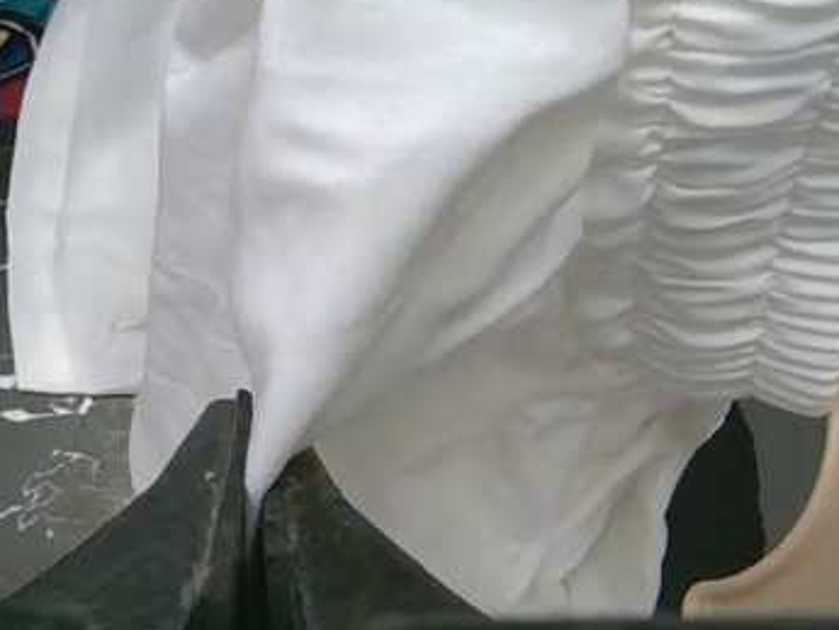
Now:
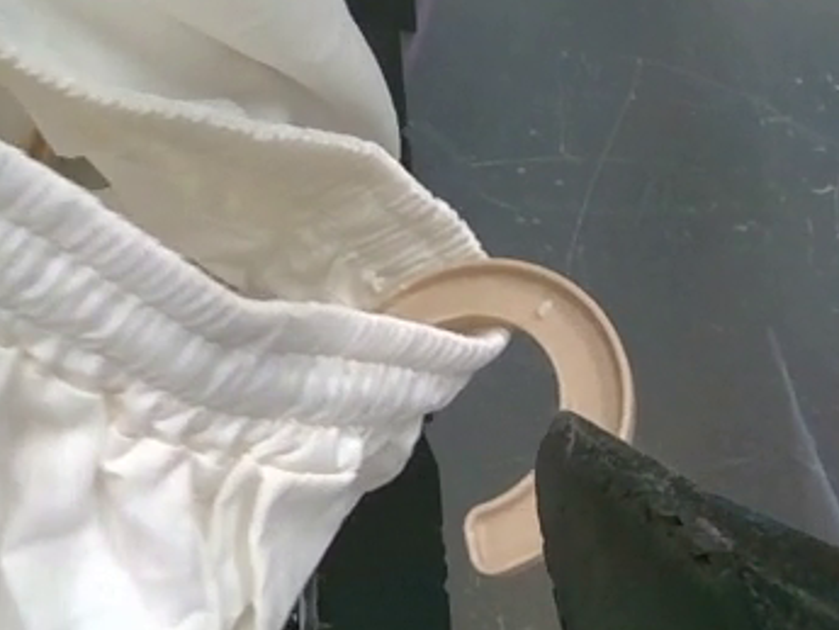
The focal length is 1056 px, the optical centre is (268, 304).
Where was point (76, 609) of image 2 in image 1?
hidden
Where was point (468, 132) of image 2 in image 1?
hidden
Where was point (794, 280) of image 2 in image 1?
out of view
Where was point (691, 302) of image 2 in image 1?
out of view
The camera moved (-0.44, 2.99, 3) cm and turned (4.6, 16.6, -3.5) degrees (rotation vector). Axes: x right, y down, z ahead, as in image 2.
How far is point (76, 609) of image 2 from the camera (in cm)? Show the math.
Same point in image 1: hidden, so can't triangulate
Estimated depth ≈ 21.6 cm
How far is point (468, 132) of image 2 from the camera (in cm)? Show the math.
Same point in image 1: hidden, so can't triangulate
Estimated depth ≈ 45.9 cm
